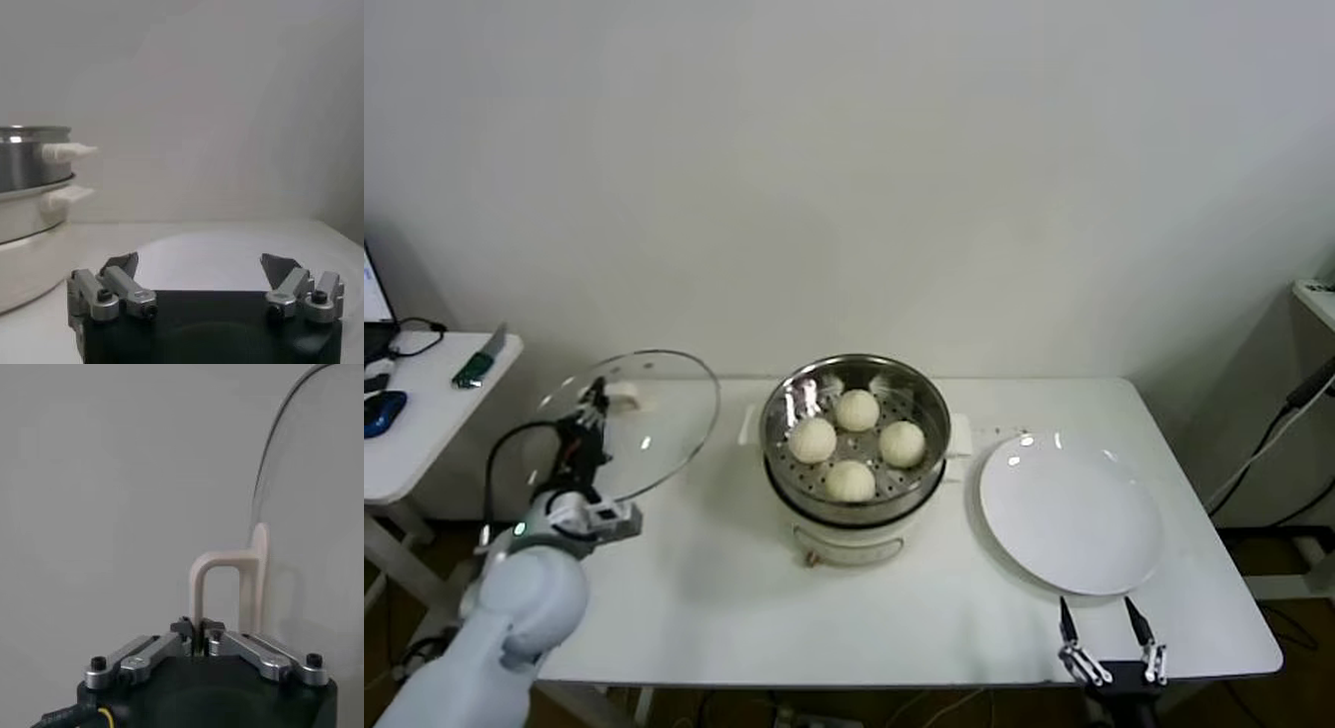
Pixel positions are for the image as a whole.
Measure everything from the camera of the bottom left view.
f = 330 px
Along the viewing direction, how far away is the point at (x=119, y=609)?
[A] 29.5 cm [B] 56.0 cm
[B] 56.0 cm
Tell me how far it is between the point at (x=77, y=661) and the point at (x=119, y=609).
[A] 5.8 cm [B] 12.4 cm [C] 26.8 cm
[B] 12.4 cm
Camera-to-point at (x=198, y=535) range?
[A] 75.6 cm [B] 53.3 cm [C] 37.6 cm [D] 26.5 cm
[B] 53.3 cm
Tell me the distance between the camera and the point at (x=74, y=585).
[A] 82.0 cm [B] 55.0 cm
[B] 55.0 cm
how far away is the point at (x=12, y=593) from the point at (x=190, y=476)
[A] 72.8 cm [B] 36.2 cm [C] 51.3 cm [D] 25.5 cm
[B] 36.2 cm
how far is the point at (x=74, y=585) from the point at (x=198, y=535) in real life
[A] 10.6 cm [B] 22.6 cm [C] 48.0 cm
[B] 22.6 cm
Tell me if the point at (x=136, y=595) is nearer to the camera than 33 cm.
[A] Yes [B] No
[B] No
